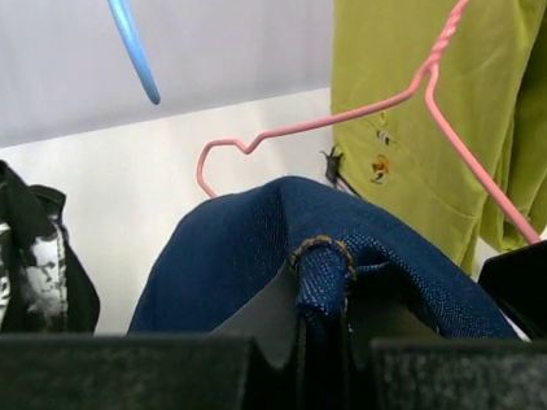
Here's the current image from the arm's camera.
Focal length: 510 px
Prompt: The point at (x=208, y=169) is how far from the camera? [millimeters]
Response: 599 mm from the camera.

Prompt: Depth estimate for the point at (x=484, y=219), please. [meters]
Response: Roughly 0.369 m from the viewpoint.

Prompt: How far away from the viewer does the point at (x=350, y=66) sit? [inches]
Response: 18.1 in from the camera.

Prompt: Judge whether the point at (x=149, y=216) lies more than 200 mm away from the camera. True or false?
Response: True.

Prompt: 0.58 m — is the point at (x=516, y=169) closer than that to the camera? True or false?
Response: True.

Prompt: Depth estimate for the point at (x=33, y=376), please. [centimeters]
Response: Maybe 3.5 cm.

